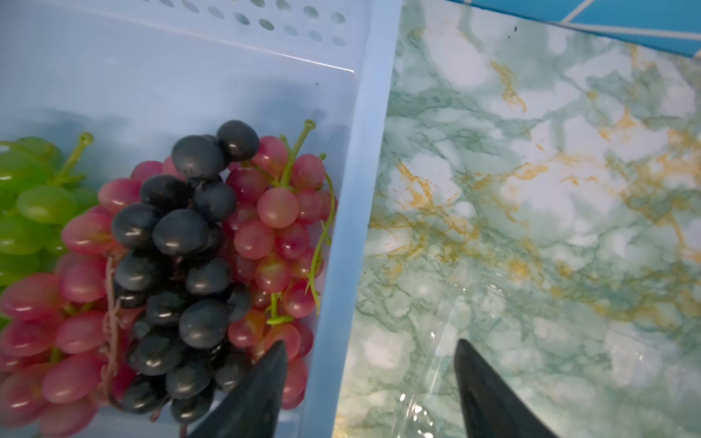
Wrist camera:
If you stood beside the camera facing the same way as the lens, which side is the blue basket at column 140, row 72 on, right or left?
left
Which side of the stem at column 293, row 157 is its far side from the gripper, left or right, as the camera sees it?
left
